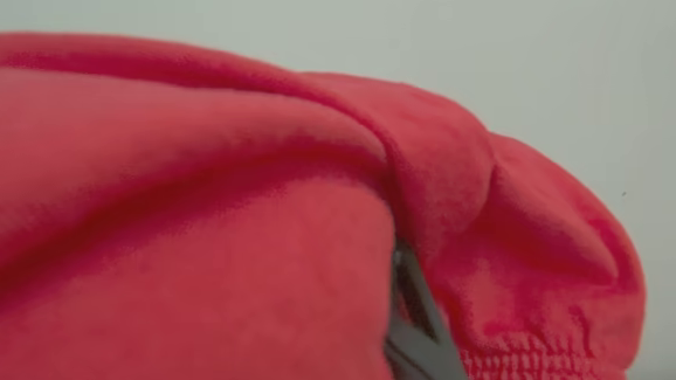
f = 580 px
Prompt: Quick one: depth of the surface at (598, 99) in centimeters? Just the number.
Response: 62.0

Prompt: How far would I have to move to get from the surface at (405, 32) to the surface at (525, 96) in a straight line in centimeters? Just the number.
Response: 15.0

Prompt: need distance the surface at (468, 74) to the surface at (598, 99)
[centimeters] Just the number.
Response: 15.4

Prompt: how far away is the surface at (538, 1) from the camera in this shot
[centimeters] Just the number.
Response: 58.2

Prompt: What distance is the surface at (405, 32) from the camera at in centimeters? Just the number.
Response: 57.3

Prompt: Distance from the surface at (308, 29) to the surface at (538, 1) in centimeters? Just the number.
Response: 23.7

